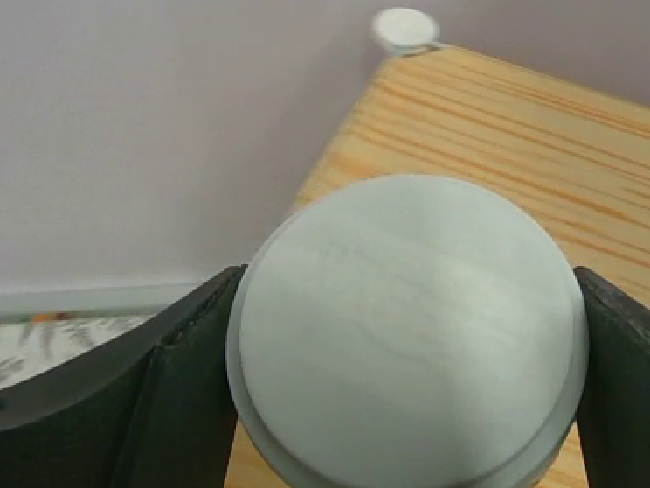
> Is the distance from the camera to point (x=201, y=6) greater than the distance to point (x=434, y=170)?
Yes
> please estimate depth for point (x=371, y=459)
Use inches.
4.4 in
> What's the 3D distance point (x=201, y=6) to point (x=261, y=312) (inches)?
13.2 in
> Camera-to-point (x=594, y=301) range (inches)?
4.5 in
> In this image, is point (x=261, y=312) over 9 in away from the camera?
No
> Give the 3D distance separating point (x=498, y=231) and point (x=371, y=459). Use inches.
1.9 in
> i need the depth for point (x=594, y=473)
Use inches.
4.6 in
